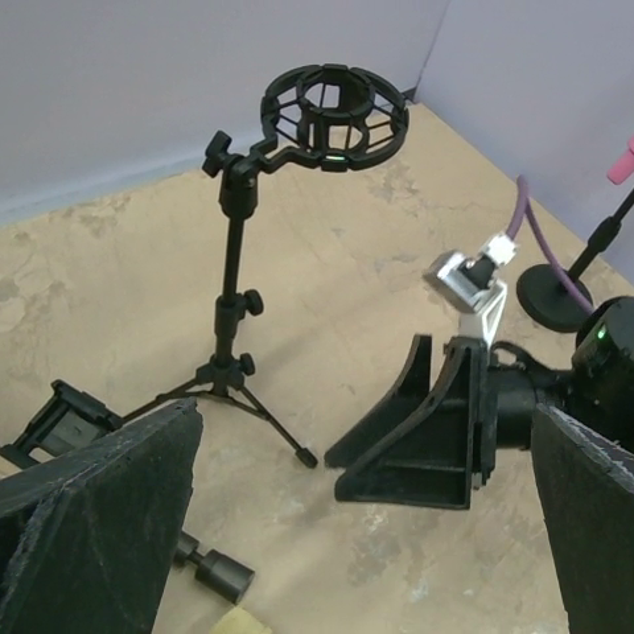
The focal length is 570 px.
The left/right displacement of the little tripod stand at x=352, y=119 relative to the tool tip is 2.0 cm to the left.
